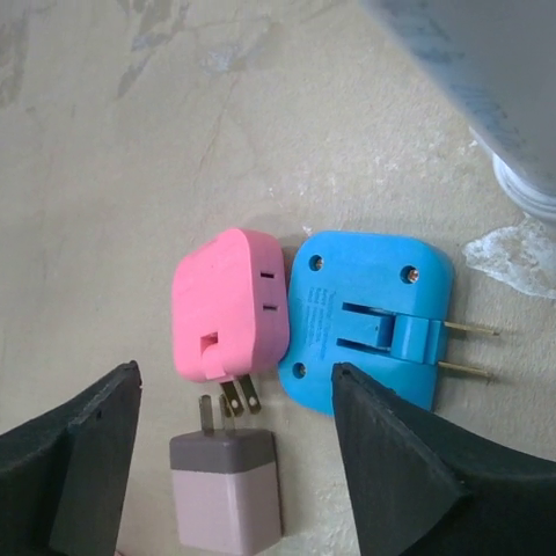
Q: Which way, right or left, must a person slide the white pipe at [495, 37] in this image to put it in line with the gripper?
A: Left.
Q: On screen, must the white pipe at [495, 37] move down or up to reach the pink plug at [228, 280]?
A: Down.
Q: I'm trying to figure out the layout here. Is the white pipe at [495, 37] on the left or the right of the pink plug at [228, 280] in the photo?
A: Right.
